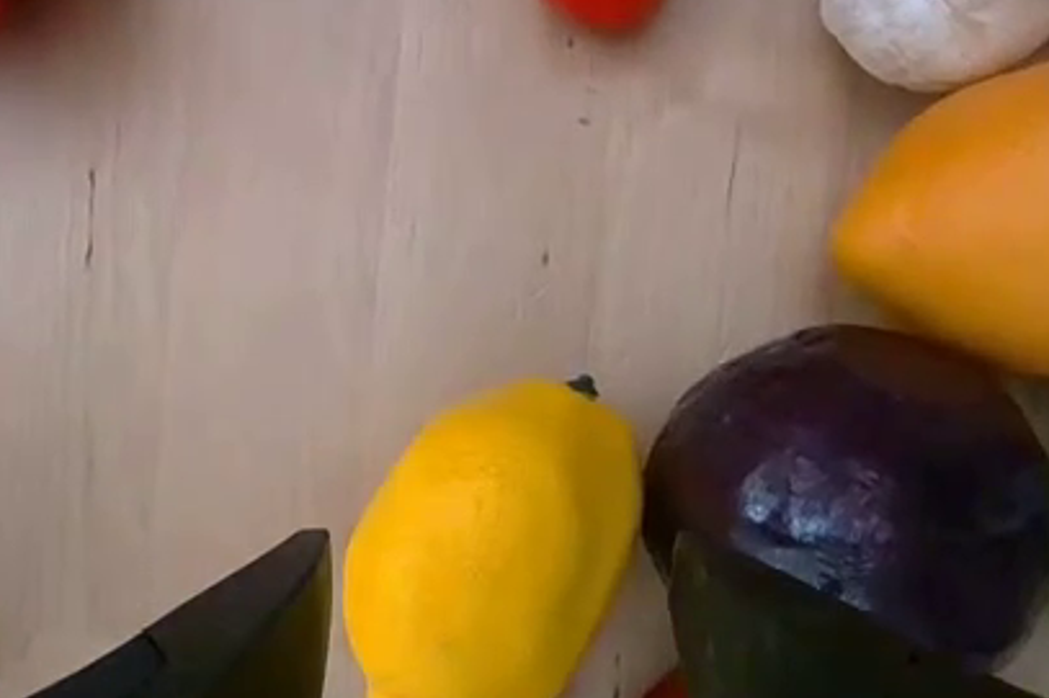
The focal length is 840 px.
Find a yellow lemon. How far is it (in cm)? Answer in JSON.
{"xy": [488, 557], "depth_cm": 13.6}
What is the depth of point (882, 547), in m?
0.125
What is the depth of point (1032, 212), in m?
0.128
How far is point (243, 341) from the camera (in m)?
0.185
